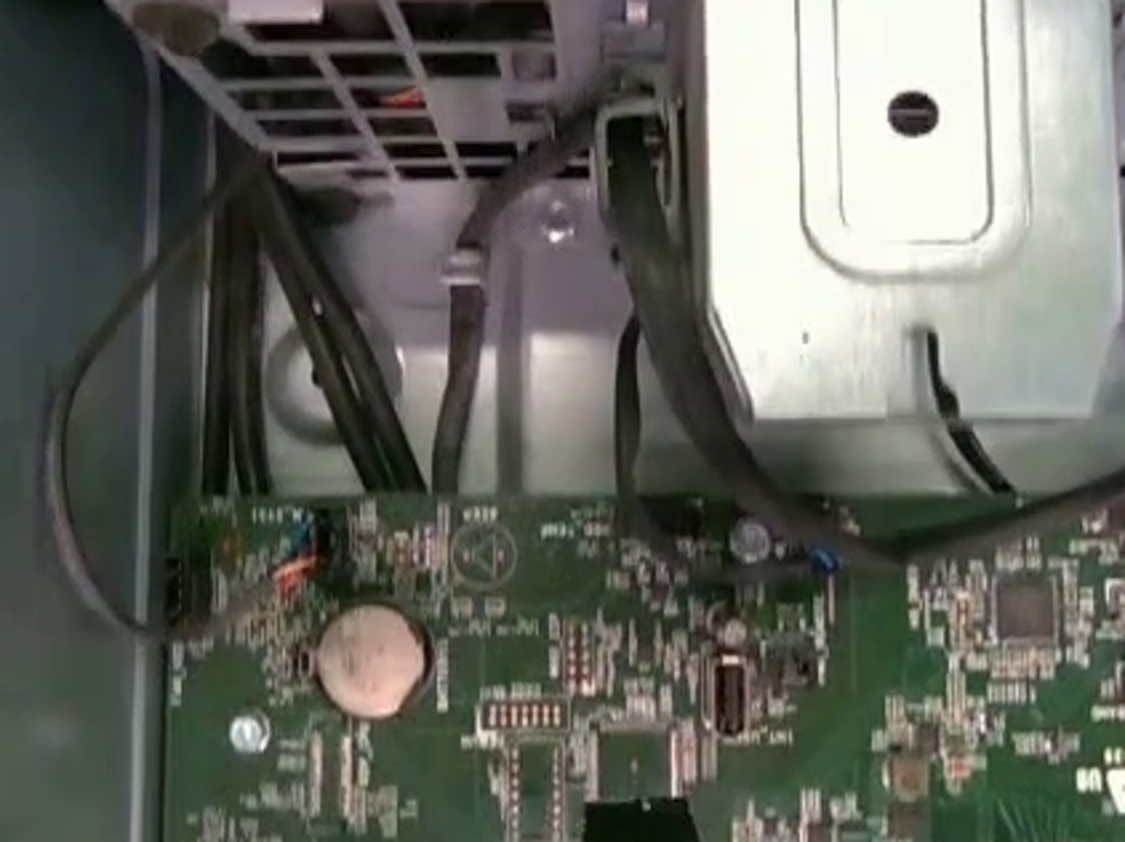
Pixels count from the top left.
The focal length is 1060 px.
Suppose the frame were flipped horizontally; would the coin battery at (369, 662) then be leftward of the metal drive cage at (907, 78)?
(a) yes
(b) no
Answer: (b) no
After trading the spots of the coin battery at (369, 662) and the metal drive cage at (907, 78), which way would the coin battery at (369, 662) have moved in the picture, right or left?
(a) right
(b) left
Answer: (a) right
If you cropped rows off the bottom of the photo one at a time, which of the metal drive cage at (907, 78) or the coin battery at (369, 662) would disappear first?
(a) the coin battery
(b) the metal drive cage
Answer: (a) the coin battery
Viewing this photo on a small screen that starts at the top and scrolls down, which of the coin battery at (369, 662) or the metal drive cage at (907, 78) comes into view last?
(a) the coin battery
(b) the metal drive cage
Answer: (a) the coin battery
